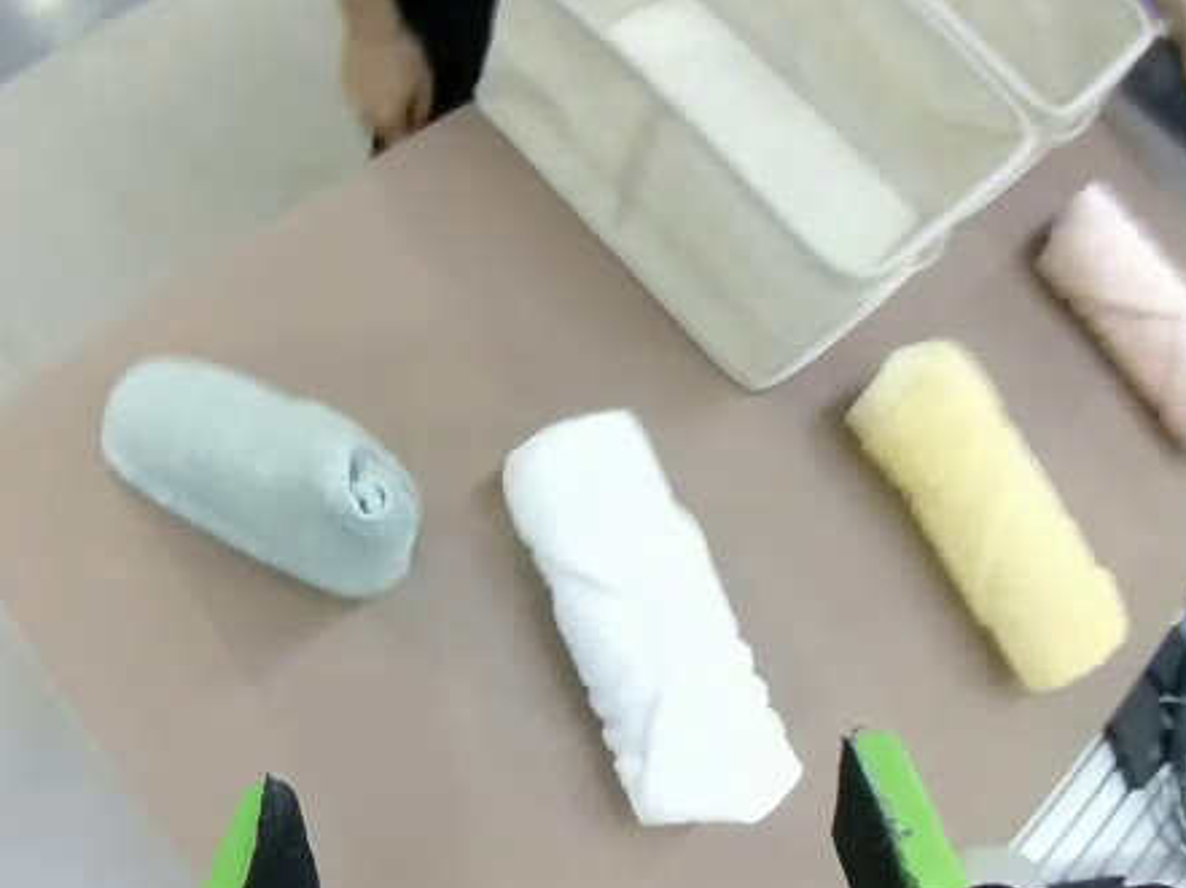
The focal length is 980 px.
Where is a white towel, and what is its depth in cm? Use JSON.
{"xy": [670, 679], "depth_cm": 45.4}
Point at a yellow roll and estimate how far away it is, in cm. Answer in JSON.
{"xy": [934, 426], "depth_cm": 50.9}
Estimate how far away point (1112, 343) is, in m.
0.605
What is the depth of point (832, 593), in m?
0.552
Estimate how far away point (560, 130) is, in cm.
55.3
